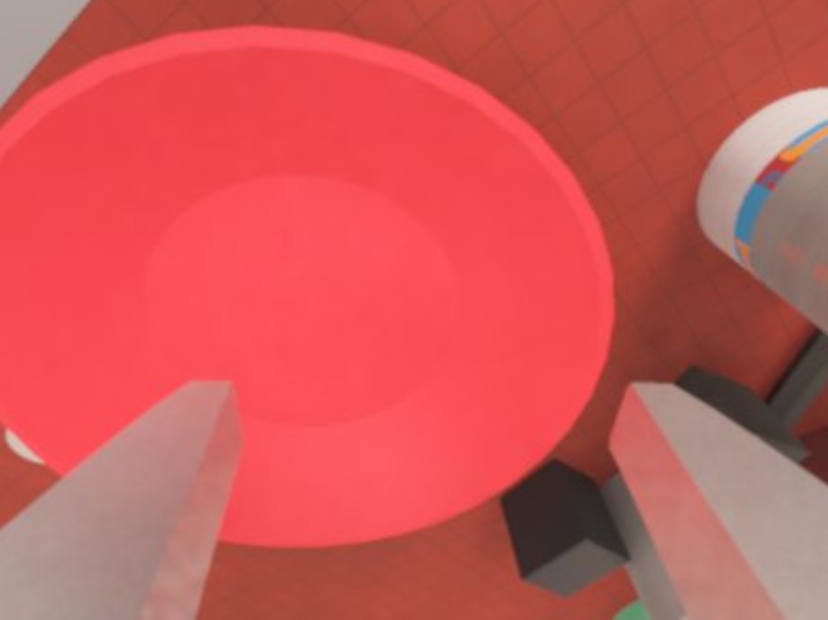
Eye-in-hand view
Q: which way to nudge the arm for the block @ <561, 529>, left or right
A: The block @ <561, 529> is positioned to the gripper's right.
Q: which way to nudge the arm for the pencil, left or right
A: The pencil is positioned to the gripper's right.
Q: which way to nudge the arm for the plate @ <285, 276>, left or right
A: The plate is positioned to the gripper's left.
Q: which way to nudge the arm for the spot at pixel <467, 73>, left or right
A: The spot at pixel <467, 73> is positioned to the gripper's right.
